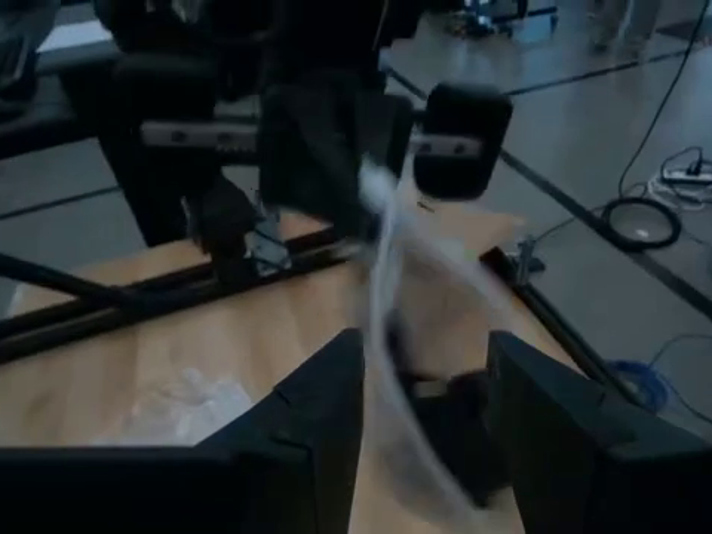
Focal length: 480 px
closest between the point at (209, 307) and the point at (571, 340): point at (571, 340)
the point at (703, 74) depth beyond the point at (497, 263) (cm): 221
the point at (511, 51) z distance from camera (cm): 363
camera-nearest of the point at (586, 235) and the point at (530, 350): point at (530, 350)
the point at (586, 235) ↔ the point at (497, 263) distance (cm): 137
